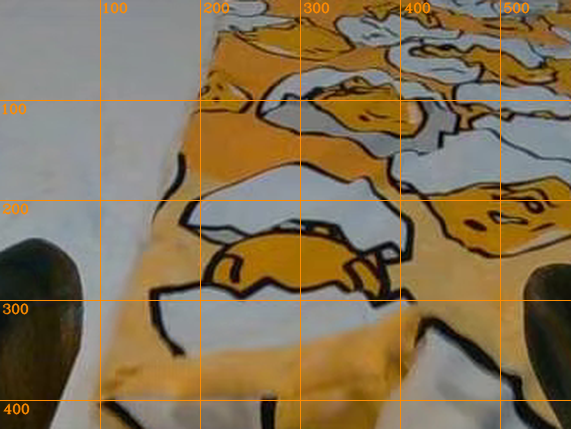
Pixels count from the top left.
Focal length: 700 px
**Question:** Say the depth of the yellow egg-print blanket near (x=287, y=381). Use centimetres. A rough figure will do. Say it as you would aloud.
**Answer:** twenty-six centimetres

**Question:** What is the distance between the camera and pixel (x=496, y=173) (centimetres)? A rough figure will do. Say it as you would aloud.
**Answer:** fifty-five centimetres

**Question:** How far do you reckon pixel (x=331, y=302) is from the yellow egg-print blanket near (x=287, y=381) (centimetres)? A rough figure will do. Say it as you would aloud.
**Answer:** twelve centimetres

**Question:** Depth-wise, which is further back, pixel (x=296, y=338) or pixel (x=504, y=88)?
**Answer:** pixel (x=504, y=88)

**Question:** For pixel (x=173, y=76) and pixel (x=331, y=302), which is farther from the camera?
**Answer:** pixel (x=173, y=76)

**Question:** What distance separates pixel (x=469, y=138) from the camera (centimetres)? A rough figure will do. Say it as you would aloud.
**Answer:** sixty-one centimetres

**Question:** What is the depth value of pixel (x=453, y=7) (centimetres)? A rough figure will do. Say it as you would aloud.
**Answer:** one hundred five centimetres

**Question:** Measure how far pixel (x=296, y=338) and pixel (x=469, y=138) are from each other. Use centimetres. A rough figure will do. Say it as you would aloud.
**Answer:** thirty-three centimetres

